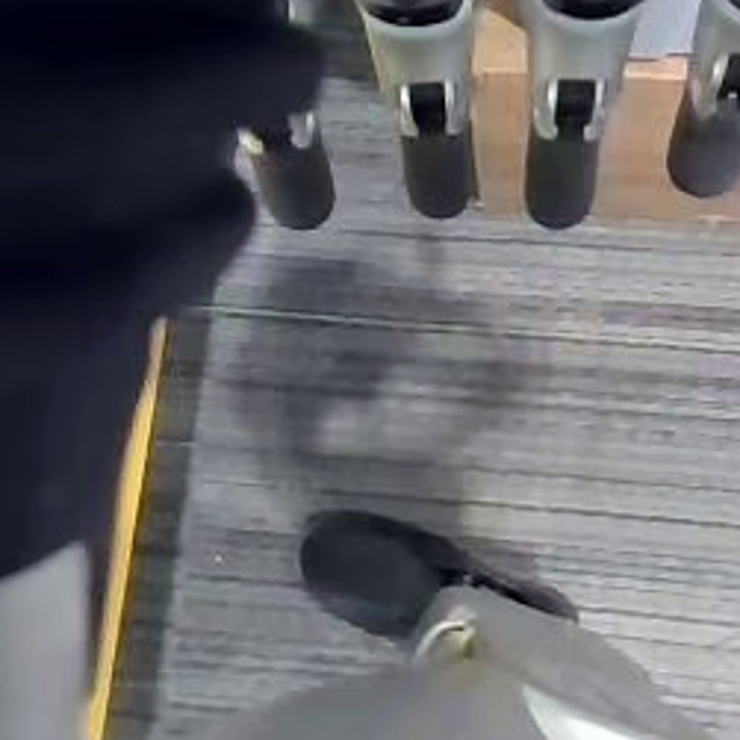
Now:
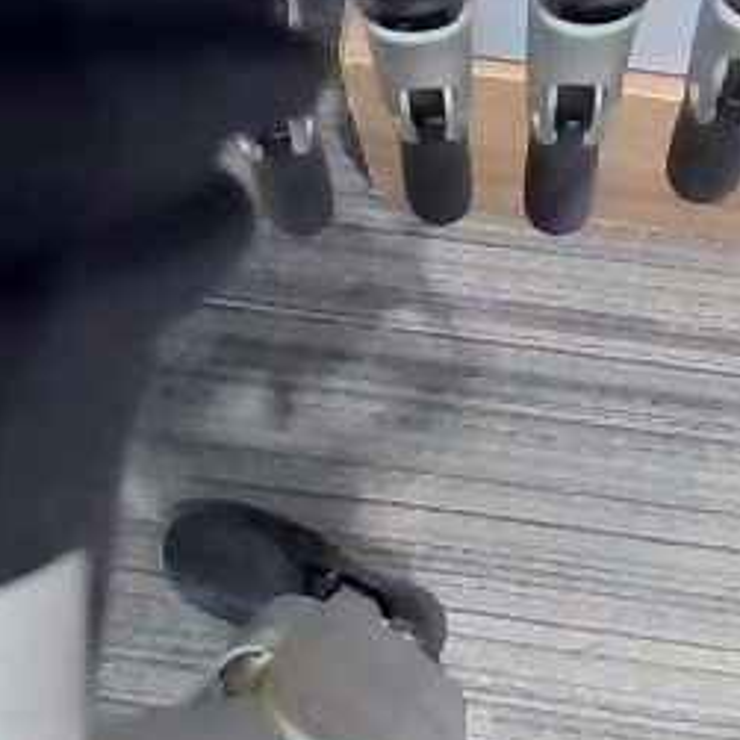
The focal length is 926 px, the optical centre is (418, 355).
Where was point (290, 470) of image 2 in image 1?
[415, 478]
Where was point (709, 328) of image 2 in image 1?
out of view
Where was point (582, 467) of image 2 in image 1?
[704, 461]
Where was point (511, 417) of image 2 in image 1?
[629, 415]
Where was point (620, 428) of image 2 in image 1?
out of view
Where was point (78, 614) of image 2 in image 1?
on the gripper
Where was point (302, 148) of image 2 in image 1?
on the gripper
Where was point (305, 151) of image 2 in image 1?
on the gripper
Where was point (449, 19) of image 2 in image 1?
on the gripper
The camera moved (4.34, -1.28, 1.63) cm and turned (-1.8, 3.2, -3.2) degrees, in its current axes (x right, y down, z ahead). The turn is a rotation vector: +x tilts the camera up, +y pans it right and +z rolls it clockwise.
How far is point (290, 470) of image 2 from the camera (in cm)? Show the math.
Match in image 1: (415, 478)
Lens distortion: small
Without the rotation = (415, 478) rotated by (1.8, -3.2, 3.2) degrees = (357, 447)
Disparity in x = 357 - 290 = 67 px
Pixels from centre = 357 - 418 = -61 px
Depth = (focal length * move right - pixels from centre * move ahead) / disparity = (926 * 4.34 - (-61) * 1.63) / 67 = (4018.84 - (-99.43)) / 67 = 4118.27 / 67 = 61.5 cm
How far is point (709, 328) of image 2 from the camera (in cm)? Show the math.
Match in image 1: out of view, so can't triangulate
Depth by eye: about 62.2 cm
